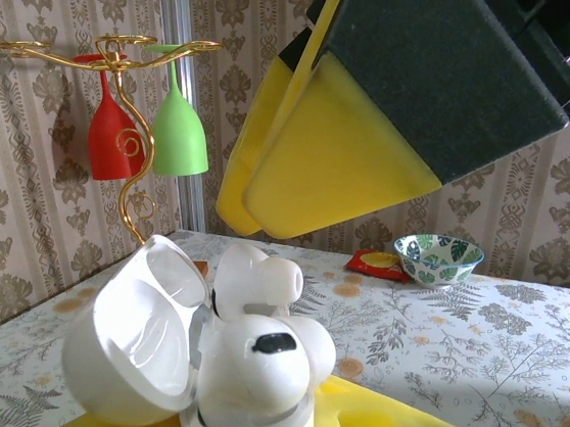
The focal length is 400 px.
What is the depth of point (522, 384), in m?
0.400
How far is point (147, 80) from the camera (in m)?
0.745
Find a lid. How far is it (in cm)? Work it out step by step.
Pixel: (131, 357)
Edges: (96, 298), (193, 380)
Apparent size = sqrt((193 - 96)^2 + (380 - 298)^2) = 127 px
Actual size: about 1.9 cm
Distance = focal length * actual size / apparent size = 400 * 1.9 / 127 = 6.0 cm
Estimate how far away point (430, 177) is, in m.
0.078
